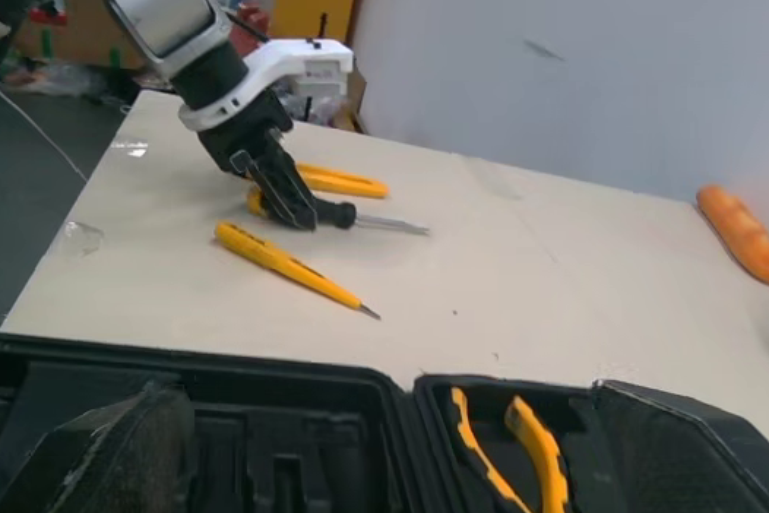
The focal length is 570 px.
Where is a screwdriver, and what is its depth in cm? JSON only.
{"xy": [243, 243], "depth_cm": 36.5}
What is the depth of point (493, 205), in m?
0.576
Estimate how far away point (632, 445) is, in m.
0.087
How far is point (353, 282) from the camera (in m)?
0.377
